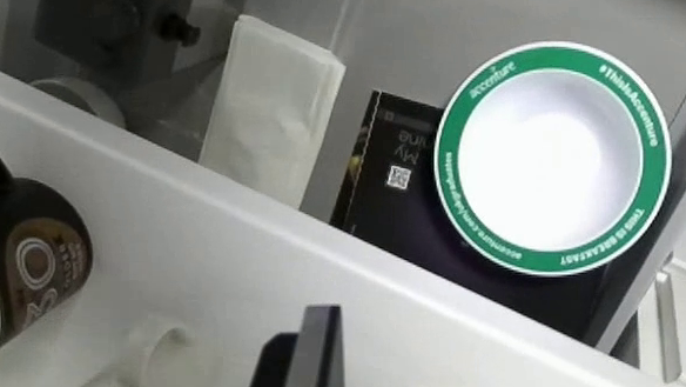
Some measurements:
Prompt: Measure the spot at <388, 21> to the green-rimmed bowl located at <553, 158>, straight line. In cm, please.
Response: 16.5 centimetres

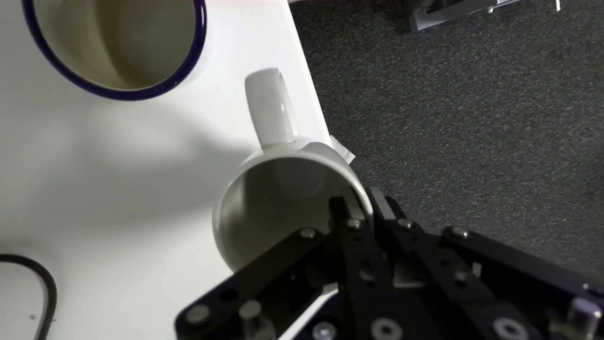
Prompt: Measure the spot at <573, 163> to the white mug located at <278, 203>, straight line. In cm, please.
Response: 161.6 centimetres

